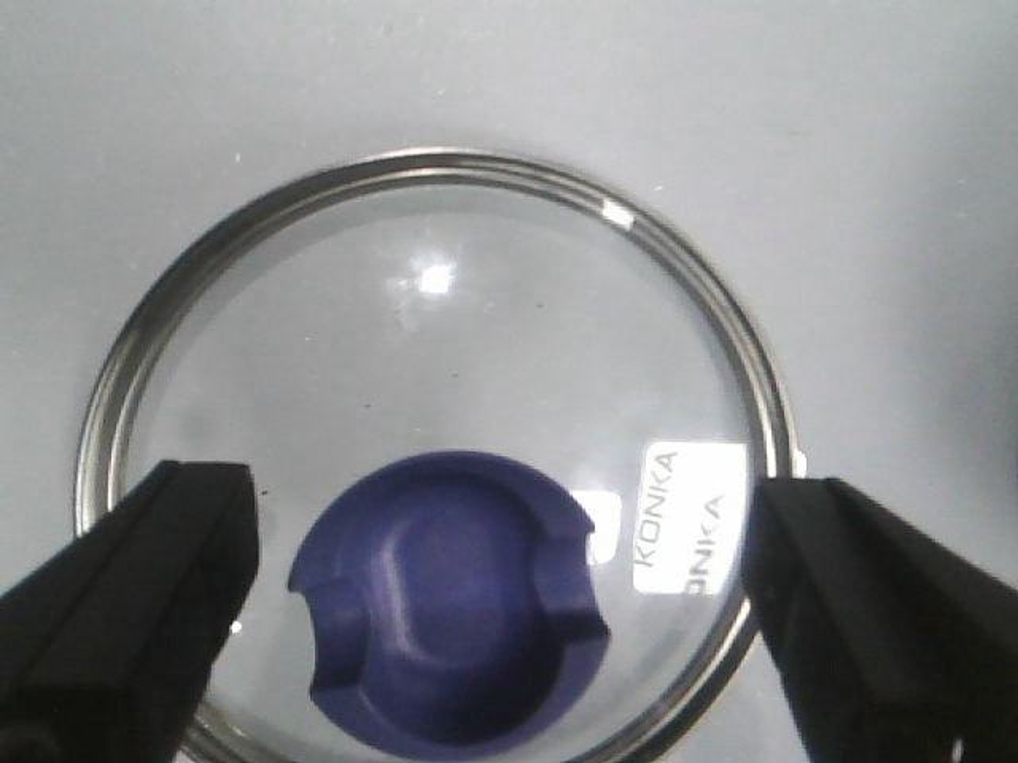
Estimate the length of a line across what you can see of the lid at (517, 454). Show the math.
True size ≈ 17.1 cm
Edge pixels: (79, 457), (792, 453)
Size in the image = √((792 - 79)² + (457 - 453)²) = 713 px
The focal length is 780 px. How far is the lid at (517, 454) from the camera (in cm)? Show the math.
Distance from the camera = focal length × true size / size in the image = 780 × 17.1 / 713 = 18.7 cm
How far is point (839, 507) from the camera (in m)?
0.102
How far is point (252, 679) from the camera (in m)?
0.199
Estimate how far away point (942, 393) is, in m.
0.206
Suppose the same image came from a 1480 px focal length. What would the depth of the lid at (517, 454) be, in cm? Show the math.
Distance from the camera = focal length × true size / size in the image = 1480 × 17.1 / 713 = 35.5 cm
